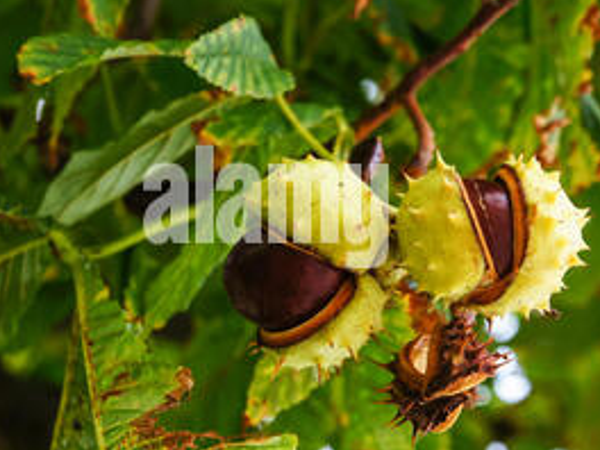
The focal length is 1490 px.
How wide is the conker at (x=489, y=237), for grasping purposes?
around 53 millimetres
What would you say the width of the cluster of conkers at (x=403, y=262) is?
around 101 millimetres
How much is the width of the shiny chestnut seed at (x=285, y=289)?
around 30 millimetres
